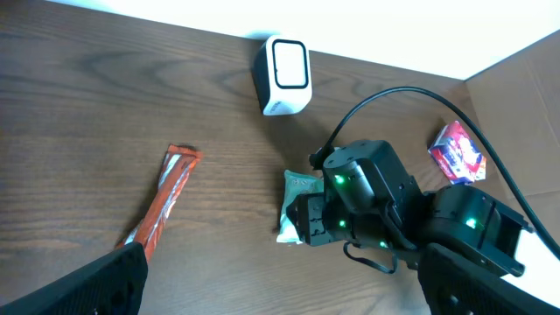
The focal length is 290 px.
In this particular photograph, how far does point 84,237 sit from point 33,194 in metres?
0.077

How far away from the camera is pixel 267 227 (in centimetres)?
47.2

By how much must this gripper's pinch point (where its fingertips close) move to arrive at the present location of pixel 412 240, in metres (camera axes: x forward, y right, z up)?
(0.166, 0.122, -0.042)

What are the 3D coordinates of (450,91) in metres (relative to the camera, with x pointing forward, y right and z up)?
(0.909, 0.541, 0.215)

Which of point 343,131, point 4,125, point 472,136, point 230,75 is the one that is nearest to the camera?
point 4,125

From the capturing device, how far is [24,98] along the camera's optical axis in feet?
1.182

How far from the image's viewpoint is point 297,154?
54.4 cm

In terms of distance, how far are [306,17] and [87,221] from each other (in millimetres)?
492

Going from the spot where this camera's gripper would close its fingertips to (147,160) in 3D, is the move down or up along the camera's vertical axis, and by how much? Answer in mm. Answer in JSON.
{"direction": "up", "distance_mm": 30}

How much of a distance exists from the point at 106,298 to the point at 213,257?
1.183 ft

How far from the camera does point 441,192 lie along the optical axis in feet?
0.906

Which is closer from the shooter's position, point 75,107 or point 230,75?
point 75,107

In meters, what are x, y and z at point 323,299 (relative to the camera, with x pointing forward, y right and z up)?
(0.482, 0.070, -0.241)

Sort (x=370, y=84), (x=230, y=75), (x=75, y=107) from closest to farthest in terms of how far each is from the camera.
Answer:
1. (x=75, y=107)
2. (x=230, y=75)
3. (x=370, y=84)

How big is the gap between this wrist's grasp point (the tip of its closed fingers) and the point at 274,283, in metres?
0.391

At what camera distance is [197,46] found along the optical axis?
19.90 inches

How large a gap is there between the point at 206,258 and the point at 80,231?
16.2cm

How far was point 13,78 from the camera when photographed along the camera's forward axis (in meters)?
0.361

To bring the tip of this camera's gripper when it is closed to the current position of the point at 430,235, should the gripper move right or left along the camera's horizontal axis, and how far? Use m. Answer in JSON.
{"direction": "right", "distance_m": 0.129}

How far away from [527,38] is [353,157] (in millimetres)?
832

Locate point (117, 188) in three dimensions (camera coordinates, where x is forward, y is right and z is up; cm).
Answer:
(38.2, -22.3, -4.1)

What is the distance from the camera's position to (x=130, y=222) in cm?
37.8

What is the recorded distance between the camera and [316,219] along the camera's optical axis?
1.233 ft

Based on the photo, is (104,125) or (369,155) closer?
(369,155)

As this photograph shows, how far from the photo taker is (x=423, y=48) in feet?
2.378

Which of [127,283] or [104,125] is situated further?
[104,125]

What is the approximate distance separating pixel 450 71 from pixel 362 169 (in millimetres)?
810
